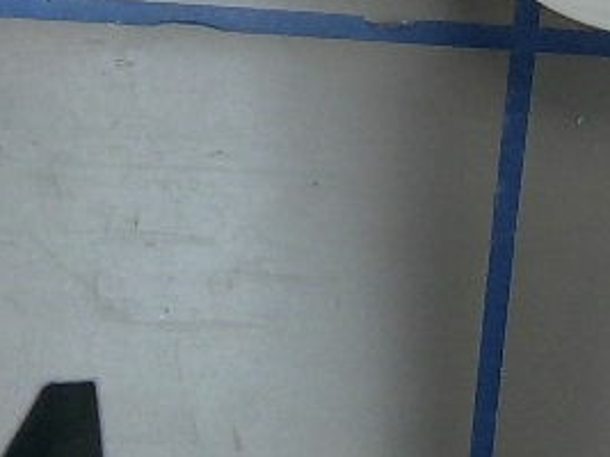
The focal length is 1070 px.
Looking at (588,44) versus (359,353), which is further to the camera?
(359,353)

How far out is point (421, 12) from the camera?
41.3cm

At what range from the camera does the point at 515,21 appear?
0.41 metres

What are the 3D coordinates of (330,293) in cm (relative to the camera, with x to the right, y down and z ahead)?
(1.1, 2.7, 44.6)

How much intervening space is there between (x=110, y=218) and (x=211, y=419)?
3.80 inches

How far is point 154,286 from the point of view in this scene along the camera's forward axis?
0.45 m

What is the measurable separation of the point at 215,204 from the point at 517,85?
13.1 centimetres

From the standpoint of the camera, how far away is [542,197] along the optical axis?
0.43 meters

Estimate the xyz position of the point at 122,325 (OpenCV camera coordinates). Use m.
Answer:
(-0.076, 0.040, 0.455)

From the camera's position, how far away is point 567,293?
440 millimetres

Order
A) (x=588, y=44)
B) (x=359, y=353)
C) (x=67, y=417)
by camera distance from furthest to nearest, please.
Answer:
(x=359, y=353) → (x=588, y=44) → (x=67, y=417)

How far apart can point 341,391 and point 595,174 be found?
139mm

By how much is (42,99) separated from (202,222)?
0.08m

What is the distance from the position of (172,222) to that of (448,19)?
5.47 inches

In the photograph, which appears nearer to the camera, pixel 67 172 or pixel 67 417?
pixel 67 417

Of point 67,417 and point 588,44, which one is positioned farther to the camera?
point 588,44

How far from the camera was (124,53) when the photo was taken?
42.4 centimetres

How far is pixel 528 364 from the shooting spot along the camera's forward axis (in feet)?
1.47

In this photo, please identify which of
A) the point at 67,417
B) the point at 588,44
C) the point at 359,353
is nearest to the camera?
the point at 67,417

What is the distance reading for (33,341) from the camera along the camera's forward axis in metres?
0.46

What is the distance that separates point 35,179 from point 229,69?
9.2cm

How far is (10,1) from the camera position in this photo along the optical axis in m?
0.42

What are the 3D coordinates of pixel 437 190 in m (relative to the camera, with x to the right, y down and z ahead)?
(0.054, -0.015, 0.432)
